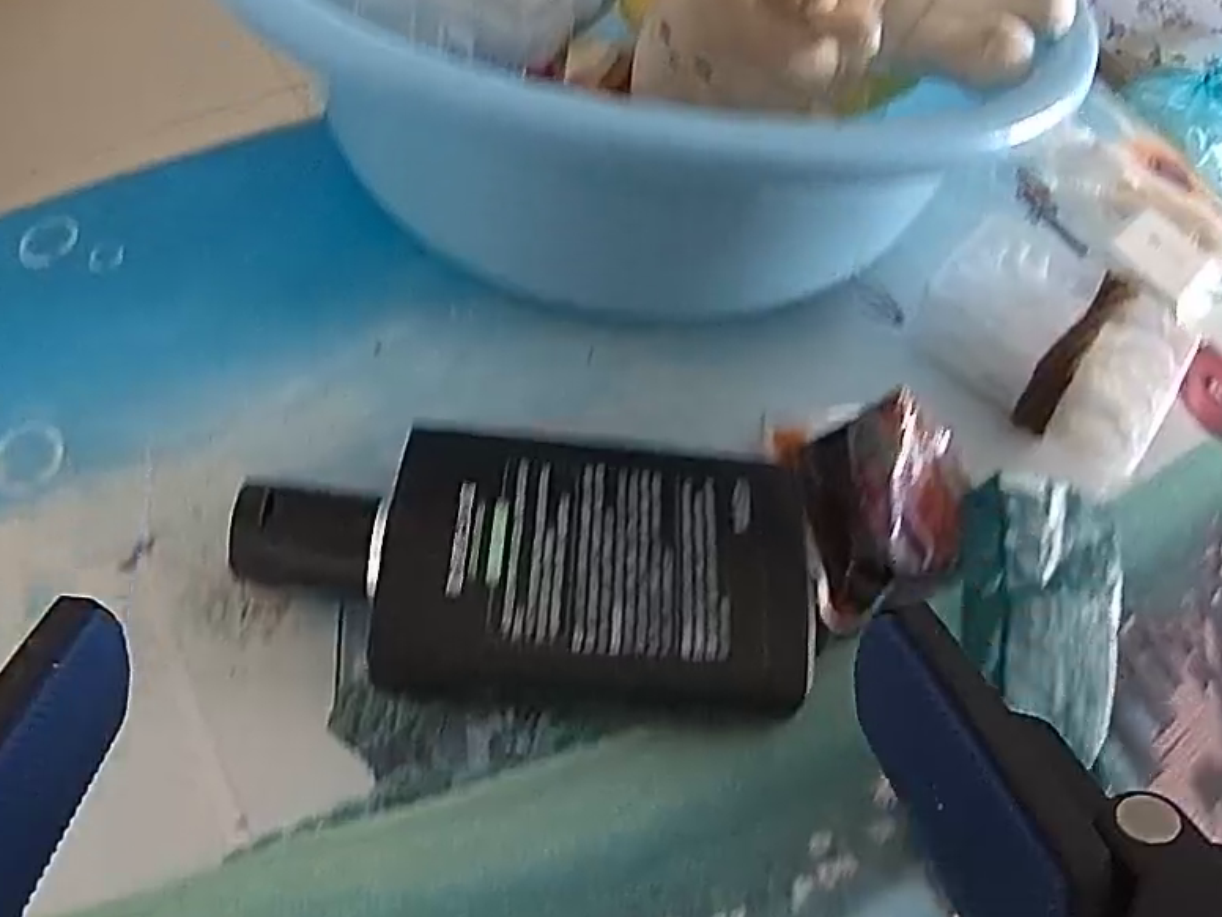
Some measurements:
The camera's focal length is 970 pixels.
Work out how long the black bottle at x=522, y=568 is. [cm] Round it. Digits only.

12

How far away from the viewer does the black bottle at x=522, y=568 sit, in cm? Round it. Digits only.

18

